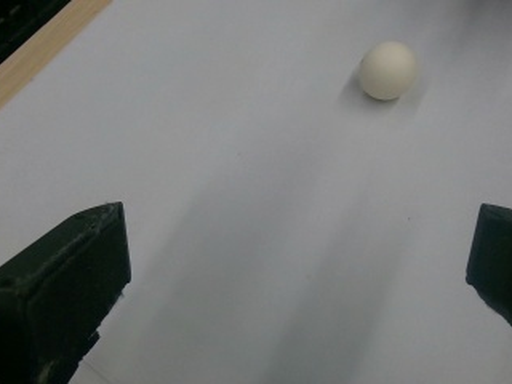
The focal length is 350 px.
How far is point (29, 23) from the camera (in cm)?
168.8
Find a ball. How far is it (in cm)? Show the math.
Pixel: (388, 71)
Endpoints: (369, 52), (407, 90)
Apparent size = √((407 − 369)² + (90 − 52)²) = 54 px
Actual size ≈ 3.8 cm
Depth = focal length × actual size / apparent size = 350 × 3.8 / 54 = 24.6 cm
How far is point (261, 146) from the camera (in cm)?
26.9
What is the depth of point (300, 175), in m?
0.25
